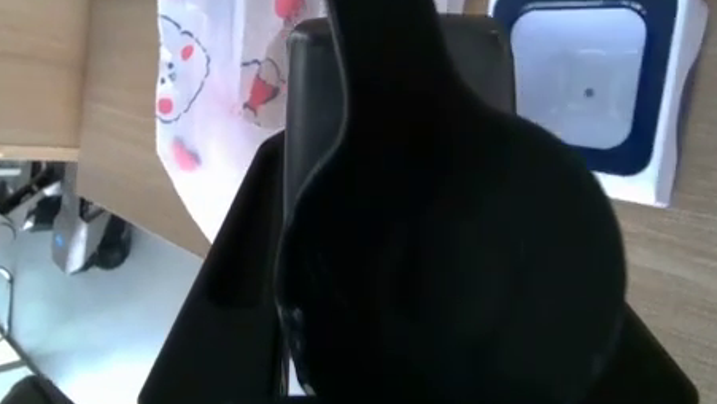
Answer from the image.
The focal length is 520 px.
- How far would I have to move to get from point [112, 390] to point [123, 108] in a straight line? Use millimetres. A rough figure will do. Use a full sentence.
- The actual distance between point [112, 390] and point [123, 108] is close to 1824 mm.
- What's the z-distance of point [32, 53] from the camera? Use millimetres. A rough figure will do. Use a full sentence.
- From the viewpoint of this photo, point [32, 53] is 634 mm away.
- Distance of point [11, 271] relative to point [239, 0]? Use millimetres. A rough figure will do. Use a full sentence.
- Point [11, 271] lies at a distance from point [239, 0] of about 2965 mm.
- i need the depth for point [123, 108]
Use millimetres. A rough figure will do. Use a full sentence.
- The z-distance from the camera to point [123, 108] is 616 mm.
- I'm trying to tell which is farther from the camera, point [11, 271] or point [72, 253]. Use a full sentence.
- In terms of distance to the camera, between point [11, 271] and point [72, 253] the larger belongs to point [11, 271].
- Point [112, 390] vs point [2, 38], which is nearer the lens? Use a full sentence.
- Checking point [112, 390] against point [2, 38], the one with less depth is point [2, 38].
